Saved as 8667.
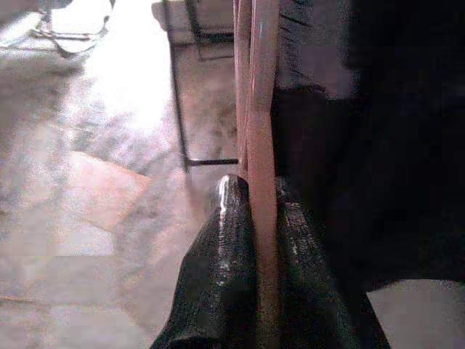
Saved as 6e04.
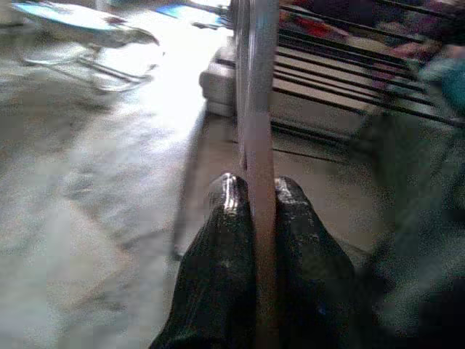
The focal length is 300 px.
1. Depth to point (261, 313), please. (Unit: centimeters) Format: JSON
{"estimate_cm": 6.3}
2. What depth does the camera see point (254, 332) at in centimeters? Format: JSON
{"estimate_cm": 6.1}
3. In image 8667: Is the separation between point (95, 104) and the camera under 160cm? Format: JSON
{"estimate": true}
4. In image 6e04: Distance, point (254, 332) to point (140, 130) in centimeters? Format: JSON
{"estimate_cm": 122.7}
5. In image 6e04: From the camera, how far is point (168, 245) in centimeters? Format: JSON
{"estimate_cm": 86.2}
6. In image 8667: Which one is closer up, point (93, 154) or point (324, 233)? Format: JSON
{"estimate": "point (324, 233)"}
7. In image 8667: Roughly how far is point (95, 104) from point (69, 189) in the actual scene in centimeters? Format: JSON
{"estimate_cm": 41.0}
